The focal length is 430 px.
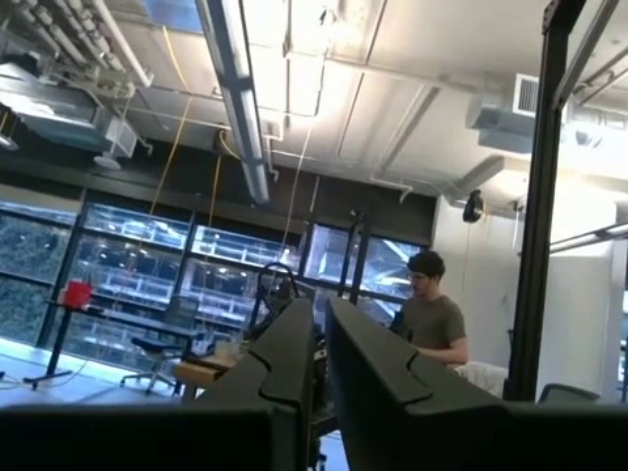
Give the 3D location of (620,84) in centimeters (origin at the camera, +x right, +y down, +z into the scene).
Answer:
(189.4, -93.6, 274.8)

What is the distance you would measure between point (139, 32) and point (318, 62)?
135.3 cm

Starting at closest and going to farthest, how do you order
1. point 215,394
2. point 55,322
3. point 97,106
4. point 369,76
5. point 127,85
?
point 215,394, point 369,76, point 127,85, point 97,106, point 55,322

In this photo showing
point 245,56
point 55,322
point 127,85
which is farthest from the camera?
point 55,322

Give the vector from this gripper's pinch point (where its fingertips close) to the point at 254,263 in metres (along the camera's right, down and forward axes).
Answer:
(-0.659, 0.287, 4.496)

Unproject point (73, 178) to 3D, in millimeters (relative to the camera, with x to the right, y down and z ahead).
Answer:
(-2746, -651, 4657)

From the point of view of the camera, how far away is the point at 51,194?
4.616m

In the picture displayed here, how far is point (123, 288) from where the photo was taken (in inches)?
175.53

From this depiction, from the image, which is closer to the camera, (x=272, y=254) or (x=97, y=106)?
(x=97, y=106)

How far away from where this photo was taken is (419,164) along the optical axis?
4.101 meters

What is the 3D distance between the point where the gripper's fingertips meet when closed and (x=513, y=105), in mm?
2838

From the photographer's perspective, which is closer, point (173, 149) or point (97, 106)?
point (97, 106)

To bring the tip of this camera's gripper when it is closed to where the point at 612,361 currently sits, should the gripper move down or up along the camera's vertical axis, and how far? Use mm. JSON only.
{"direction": "down", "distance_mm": 1027}

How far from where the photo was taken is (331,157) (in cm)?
429.9

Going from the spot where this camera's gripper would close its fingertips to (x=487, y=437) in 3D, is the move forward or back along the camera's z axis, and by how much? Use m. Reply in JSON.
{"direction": "back", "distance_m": 0.070}

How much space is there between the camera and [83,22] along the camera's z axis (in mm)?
2849

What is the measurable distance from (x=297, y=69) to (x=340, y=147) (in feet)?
3.703

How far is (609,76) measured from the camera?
8.847 ft

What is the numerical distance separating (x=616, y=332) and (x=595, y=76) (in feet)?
7.264

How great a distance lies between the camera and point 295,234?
467.5cm

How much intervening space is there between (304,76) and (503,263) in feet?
8.897

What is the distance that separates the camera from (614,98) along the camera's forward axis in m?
2.877

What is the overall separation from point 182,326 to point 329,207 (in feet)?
6.680

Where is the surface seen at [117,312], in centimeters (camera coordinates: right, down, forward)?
(-210.4, 81.7, 437.5)

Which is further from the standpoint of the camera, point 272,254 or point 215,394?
point 272,254

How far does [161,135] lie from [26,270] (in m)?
2.106

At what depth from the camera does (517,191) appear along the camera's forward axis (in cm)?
410.7
